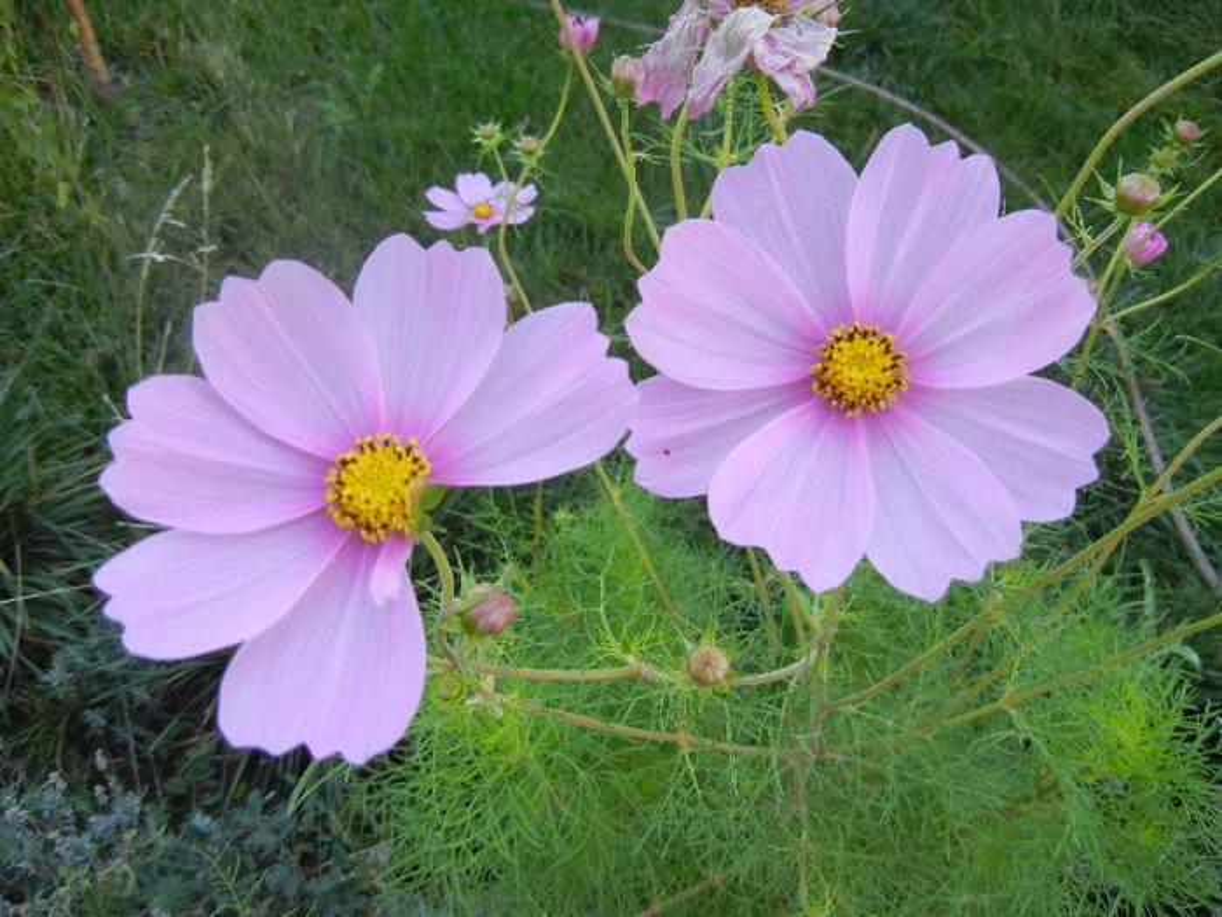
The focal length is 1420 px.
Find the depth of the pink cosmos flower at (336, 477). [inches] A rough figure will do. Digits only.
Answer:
8
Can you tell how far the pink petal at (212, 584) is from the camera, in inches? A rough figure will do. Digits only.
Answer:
7
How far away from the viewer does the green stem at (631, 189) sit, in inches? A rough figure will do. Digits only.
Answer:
10
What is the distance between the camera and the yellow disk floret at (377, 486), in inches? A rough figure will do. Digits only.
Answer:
8
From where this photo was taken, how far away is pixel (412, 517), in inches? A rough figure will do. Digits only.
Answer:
8
